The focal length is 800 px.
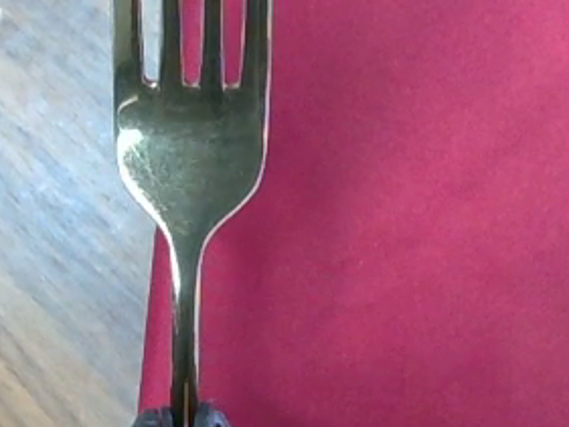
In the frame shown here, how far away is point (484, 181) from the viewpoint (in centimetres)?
16.0

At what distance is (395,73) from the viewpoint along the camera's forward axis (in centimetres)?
16.1

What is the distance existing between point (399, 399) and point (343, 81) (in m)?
0.065

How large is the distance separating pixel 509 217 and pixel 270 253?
0.047 meters

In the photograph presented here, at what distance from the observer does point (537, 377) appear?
16.1 centimetres

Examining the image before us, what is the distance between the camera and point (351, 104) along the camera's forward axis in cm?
16.2

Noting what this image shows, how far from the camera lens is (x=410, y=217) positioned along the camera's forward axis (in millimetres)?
163

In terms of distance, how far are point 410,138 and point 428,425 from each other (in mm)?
59

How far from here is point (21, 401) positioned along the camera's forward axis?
0.599 feet

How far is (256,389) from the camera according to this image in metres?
0.170

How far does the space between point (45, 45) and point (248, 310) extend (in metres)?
0.072

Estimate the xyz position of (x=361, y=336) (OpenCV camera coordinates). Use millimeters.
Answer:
(16, 26, 166)

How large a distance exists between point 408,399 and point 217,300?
4.5cm

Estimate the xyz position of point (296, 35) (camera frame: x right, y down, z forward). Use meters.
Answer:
(0.002, -0.034, 0.163)

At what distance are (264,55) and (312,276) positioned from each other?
5.6cm

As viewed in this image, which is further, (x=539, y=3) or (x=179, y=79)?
(x=539, y=3)

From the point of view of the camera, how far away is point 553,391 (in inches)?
6.34

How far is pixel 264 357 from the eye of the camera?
0.170 meters

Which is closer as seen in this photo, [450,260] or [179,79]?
[179,79]

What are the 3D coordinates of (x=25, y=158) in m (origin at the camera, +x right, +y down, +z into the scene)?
(-0.058, -0.012, 0.176)
